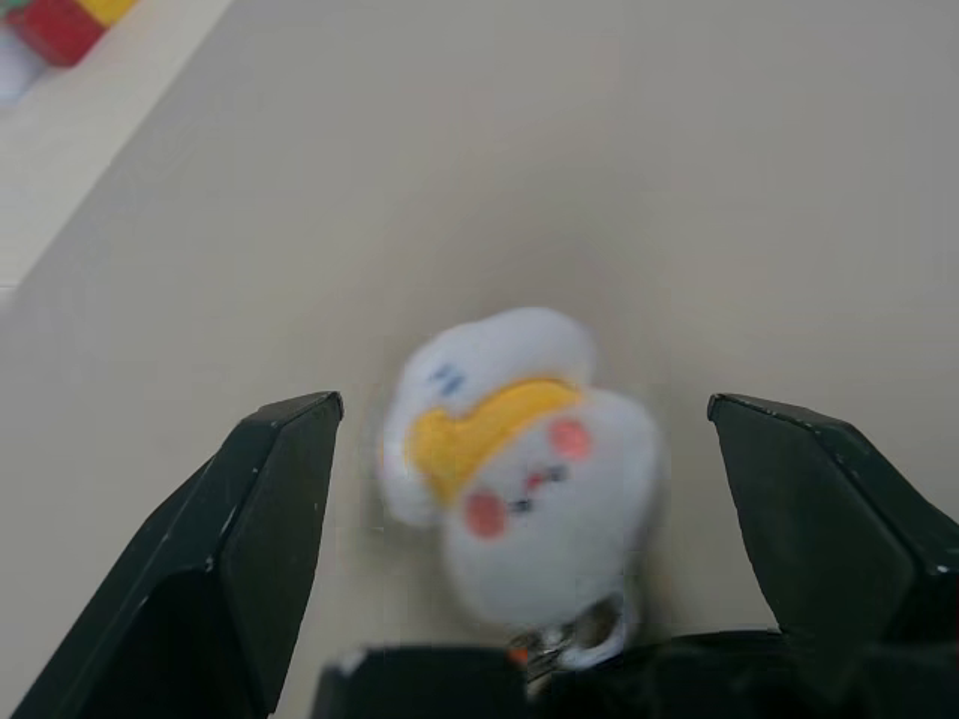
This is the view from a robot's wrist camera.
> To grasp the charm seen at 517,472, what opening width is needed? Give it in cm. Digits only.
5.1
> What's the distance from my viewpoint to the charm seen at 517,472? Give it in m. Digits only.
0.108
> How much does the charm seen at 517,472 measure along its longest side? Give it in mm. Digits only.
72
